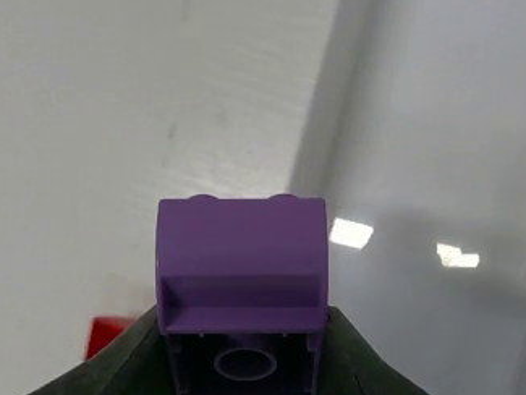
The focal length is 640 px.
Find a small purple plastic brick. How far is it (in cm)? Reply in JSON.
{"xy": [241, 261], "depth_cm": 12.0}
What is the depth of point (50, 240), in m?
0.27
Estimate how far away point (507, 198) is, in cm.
20.6
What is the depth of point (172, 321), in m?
0.12
